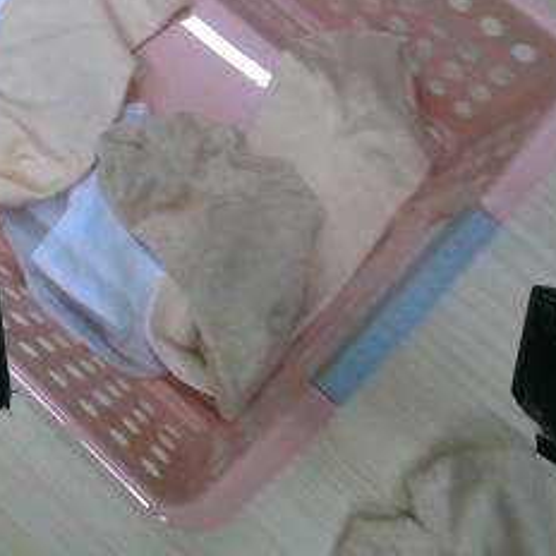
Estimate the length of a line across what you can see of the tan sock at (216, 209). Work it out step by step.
Physical size ≈ 12.3 cm
Opposite edges: (185, 115), (270, 372)
Apparent size = √((270 − 185)² + (372 − 115)²) = 271 px
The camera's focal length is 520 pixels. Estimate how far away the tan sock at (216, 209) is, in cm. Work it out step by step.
Distance = focal length × physical size / apparent size = 520 × 12.3 / 271 = 23.6 cm
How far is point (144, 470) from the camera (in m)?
0.174
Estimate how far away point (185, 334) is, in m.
0.240
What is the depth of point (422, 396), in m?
0.244
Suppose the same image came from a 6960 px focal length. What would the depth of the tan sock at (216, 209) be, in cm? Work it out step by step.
Distance = focal length × physical size / apparent size = 6960 × 12.3 / 271 = 315.9 cm
